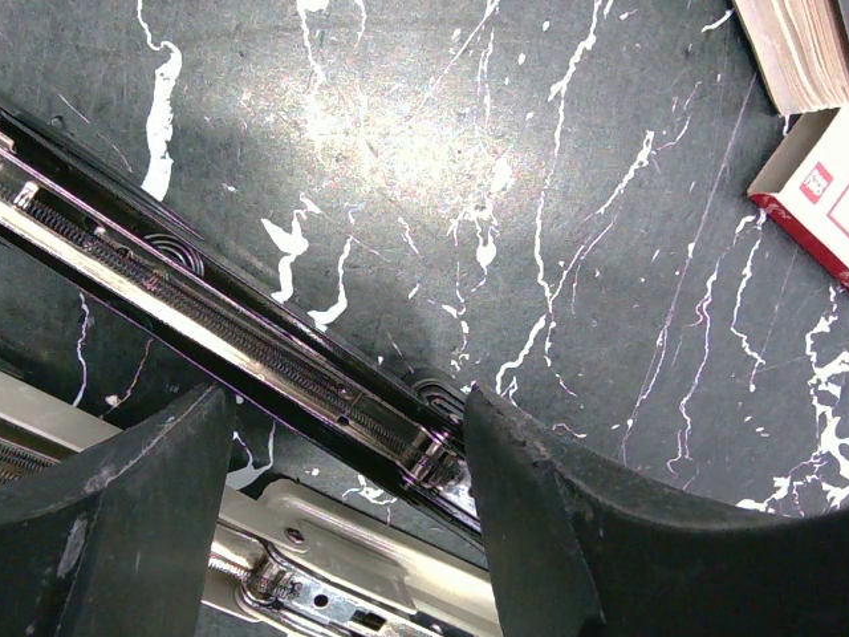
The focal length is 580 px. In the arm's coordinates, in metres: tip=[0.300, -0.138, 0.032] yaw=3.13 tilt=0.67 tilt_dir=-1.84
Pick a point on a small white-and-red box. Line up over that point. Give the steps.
Small white-and-red box: pixel (837, 186)
Where the gripper would land: (338, 382)
Gap right in the picture ≈ 0.151 m
Gap up in the picture ≈ 0.054 m
Picture right, in the arm's axes = (cos(yaw), sin(yaw)) = (cos(3.13), sin(3.13)) = (-1.000, 0.012)
Picture up, in the arm's axes = (-sin(yaw), cos(yaw)) = (-0.012, -1.000)
Move = gap right × picture right + gap up × picture up = 0.151 × (-1.000, 0.012) + 0.054 × (-0.012, -1.000) = (-0.152, -0.052) m
New position = tip + move = (0.300, -0.138) + (-0.152, -0.052) = (0.148, -0.190) m
Distance to move = √((-0.152)² + (-0.052)²) = 0.161 m
Lined up already (within 0.02 m)? 0.161 ≥ 0.02, so no
